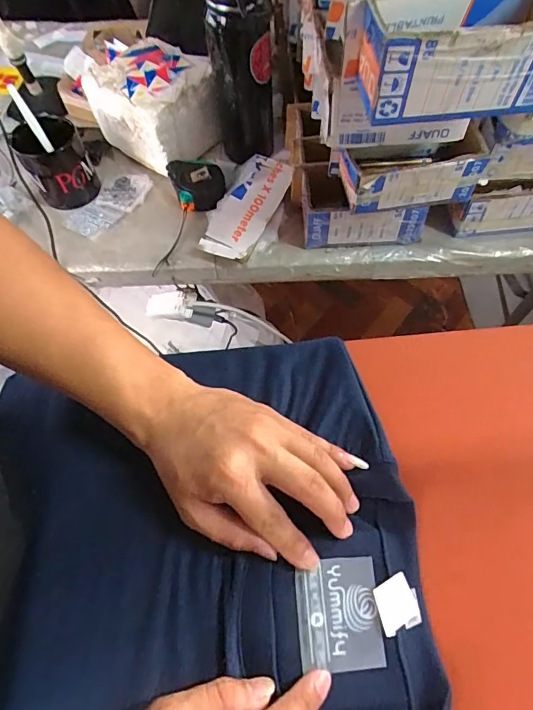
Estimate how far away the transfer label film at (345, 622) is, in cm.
28.7
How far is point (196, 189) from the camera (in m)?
0.620
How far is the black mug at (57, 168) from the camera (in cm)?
62.2
